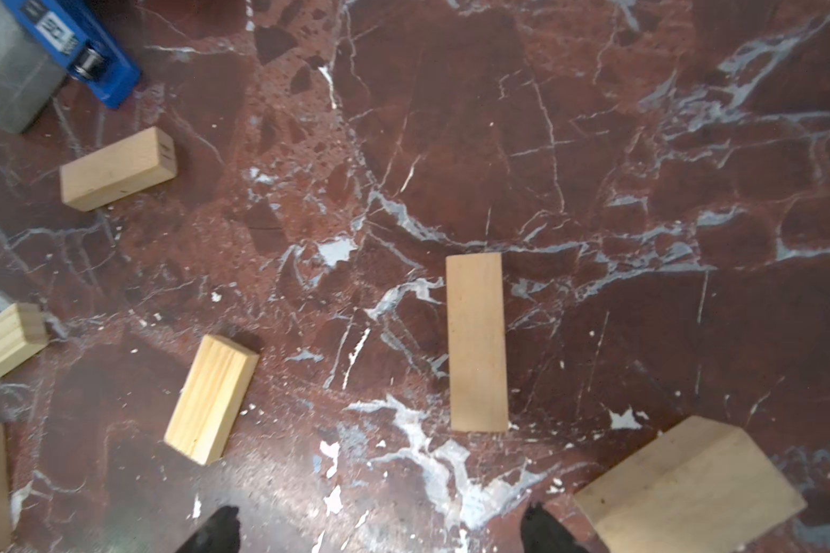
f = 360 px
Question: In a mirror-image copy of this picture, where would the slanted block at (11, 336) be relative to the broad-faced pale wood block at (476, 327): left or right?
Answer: right

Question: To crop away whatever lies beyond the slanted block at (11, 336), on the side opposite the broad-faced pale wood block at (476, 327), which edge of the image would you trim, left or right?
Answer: left

